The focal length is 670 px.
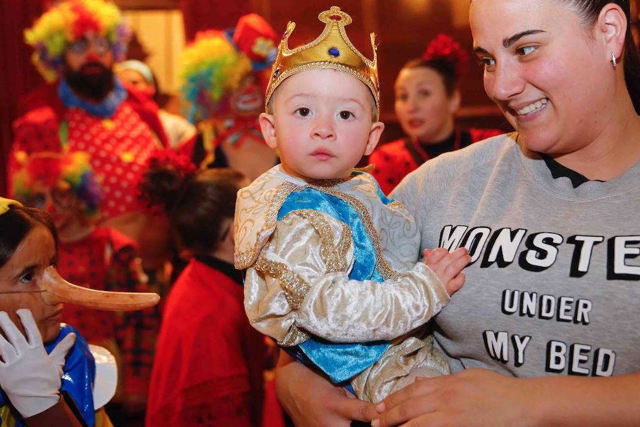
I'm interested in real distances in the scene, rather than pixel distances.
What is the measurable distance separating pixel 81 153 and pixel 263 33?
1220mm

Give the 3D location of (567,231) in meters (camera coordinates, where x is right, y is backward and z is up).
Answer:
(0.48, -1.31, -0.03)

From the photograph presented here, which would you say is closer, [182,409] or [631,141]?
[631,141]

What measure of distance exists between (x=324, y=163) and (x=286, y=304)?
0.31 meters

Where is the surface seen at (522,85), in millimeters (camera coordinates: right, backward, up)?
(404, -1330, 255)

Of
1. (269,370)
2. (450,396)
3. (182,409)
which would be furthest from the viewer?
(269,370)

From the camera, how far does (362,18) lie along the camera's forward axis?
22.9 feet

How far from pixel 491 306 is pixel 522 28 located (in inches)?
21.6

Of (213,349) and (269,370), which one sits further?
(269,370)

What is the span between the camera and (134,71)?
506 cm

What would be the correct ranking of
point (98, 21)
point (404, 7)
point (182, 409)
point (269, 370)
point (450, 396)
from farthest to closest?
point (404, 7)
point (98, 21)
point (269, 370)
point (182, 409)
point (450, 396)

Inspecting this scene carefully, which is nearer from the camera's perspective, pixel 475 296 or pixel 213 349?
pixel 475 296

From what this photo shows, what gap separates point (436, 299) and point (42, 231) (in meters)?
0.96

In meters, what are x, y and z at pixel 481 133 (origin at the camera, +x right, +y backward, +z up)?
(0.88, -3.62, 0.43)

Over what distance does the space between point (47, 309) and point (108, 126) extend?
2589 millimetres

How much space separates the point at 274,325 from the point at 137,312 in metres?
2.10

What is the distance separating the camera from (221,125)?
3615mm

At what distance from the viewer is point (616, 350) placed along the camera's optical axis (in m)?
1.21

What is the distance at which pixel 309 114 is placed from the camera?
144 centimetres

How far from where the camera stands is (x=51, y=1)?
5848 millimetres

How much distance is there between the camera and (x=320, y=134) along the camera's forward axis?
1.41 meters

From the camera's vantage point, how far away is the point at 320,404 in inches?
56.2

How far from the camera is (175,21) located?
856cm
